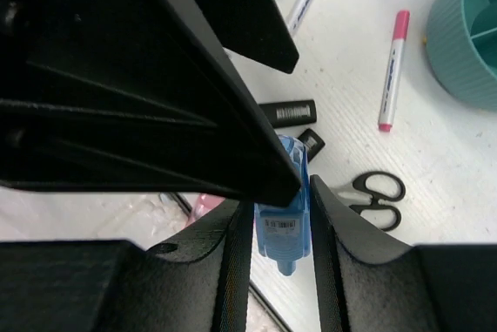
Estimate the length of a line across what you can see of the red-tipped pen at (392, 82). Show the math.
True size ≈ 12.3 cm
Edges: (384, 131), (404, 10)
Apparent size = sqrt((404 - 384)^2 + (131 - 10)^2) = 123 px
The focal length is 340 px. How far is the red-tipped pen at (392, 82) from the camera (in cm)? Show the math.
Depth = focal length * true size / apparent size = 340 * 12.3 / 123 = 34.0 cm
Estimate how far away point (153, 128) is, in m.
0.08
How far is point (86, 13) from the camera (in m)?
0.06
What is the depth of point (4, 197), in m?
0.34
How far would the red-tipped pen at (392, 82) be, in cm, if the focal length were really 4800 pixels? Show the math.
Depth = focal length * true size / apparent size = 4800 * 12.3 / 123 = 480.0 cm
